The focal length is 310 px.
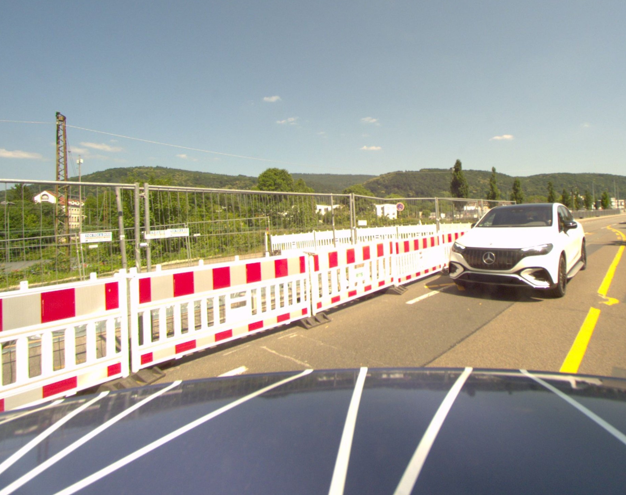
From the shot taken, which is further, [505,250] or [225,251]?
[225,251]

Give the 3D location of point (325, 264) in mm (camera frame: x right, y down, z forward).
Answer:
(244, 244, 4892)

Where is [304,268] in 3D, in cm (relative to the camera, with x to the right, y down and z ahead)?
(-7, 30, 484)

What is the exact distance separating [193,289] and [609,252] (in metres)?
12.9

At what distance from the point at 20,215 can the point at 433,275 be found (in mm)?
91481

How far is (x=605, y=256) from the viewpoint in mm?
8685

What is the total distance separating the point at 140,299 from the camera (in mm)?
3384

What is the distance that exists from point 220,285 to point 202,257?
15836mm

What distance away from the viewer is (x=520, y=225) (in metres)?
6.93

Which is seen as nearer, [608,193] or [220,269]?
[220,269]

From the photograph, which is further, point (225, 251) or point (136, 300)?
point (225, 251)

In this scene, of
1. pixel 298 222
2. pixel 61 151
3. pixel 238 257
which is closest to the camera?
pixel 238 257

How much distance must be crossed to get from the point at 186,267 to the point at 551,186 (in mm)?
48718

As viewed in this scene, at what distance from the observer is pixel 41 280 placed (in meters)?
16.8

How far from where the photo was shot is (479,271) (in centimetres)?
528

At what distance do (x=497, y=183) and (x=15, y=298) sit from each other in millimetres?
33716

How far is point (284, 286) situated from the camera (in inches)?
172

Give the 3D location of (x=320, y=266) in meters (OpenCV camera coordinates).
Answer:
(0.16, 0.28, 4.83)

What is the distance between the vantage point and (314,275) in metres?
4.88

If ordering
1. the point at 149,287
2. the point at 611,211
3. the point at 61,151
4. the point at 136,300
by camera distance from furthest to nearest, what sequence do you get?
the point at 611,211 → the point at 61,151 → the point at 149,287 → the point at 136,300

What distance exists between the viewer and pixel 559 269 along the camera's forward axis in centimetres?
452

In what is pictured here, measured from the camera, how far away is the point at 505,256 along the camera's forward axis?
5.02 meters

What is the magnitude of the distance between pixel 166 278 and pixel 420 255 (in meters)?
10.2
